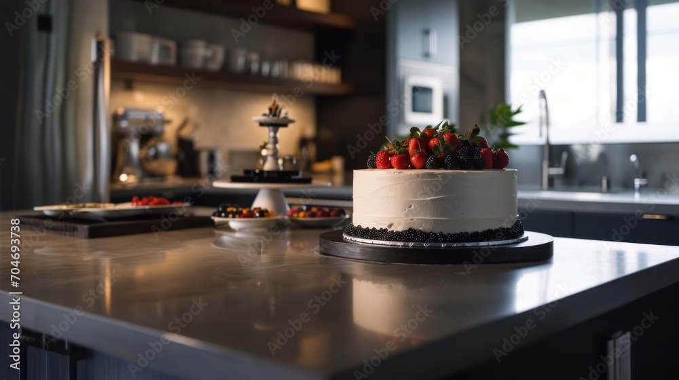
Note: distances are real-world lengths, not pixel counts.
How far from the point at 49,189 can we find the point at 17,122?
36 centimetres

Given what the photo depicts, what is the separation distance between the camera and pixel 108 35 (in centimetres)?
361

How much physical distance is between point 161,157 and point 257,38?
1.23m

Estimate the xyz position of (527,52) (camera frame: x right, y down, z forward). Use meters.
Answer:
(1.14, -0.84, 3.99)

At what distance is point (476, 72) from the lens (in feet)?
13.8

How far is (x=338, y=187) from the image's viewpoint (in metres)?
3.83

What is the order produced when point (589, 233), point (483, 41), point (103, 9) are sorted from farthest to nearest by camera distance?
point (483, 41), point (103, 9), point (589, 233)

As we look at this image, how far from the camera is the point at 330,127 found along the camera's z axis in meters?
5.15

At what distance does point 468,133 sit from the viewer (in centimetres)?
147

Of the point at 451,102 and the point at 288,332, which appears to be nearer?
the point at 288,332

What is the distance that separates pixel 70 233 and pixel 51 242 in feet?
0.45

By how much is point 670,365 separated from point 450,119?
3942mm

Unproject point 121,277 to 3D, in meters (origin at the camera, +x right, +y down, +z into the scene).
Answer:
(-0.37, 0.15, 1.11)

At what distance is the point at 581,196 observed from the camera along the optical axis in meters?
3.03

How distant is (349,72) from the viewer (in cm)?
496

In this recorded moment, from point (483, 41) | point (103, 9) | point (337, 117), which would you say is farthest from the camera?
point (337, 117)

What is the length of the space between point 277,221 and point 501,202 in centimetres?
73

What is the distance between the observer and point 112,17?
3939mm

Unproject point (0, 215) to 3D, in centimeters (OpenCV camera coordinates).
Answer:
(-115, 9, 222)

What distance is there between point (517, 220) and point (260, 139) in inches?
141

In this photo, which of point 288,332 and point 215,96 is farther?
point 215,96

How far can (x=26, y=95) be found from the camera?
3.26m
